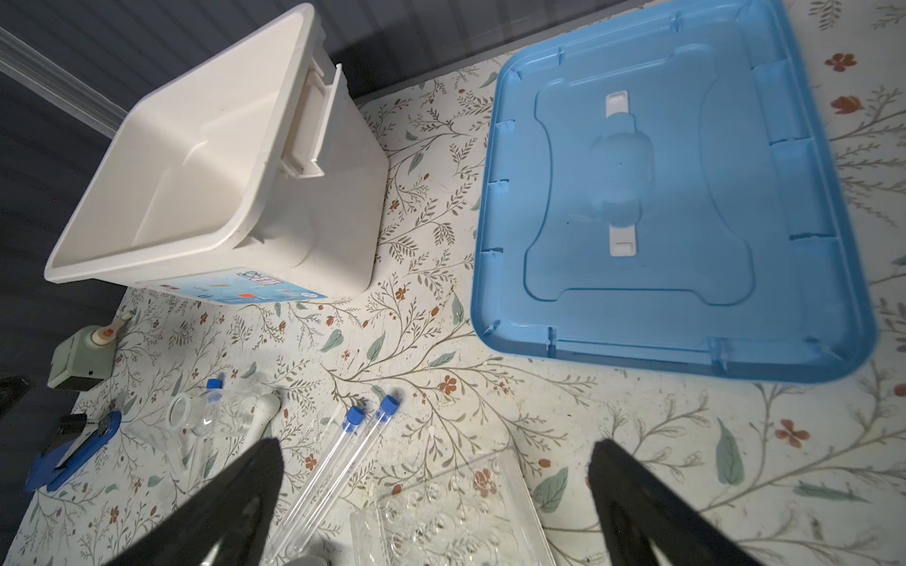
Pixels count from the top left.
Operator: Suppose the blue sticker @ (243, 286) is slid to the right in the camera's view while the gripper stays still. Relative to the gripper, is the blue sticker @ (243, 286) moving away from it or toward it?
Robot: toward it
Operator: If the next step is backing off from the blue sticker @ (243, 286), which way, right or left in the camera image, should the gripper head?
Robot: right
